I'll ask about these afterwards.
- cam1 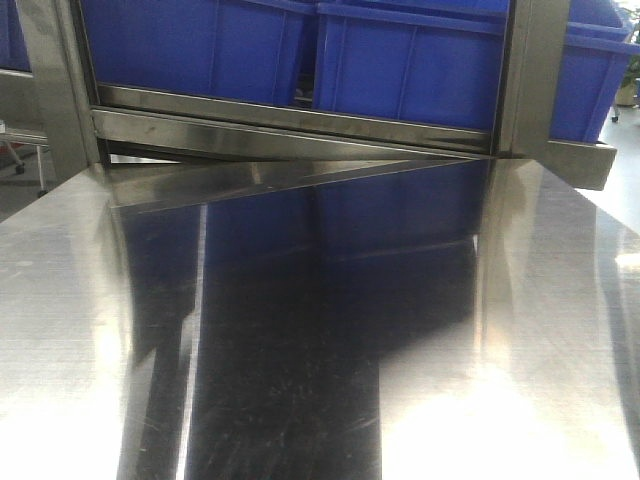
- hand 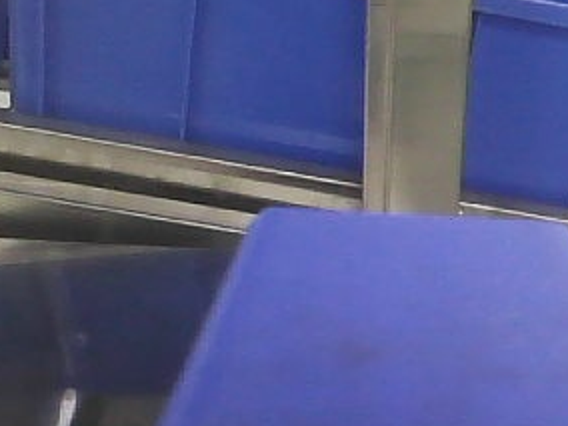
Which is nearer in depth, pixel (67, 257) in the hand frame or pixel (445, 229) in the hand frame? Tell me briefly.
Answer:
It looks like pixel (445, 229) in the hand frame is nearer.
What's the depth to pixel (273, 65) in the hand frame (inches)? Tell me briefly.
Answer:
Its depth is about 26.9 in.
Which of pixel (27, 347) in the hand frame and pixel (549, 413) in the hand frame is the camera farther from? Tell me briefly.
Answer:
Pixel (27, 347) in the hand frame is further.
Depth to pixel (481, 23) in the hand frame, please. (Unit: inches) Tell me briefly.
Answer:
Estimated at 25.1 in.
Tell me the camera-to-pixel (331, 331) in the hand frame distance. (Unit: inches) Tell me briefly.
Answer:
Roughly 3.6 in from the viewpoint.
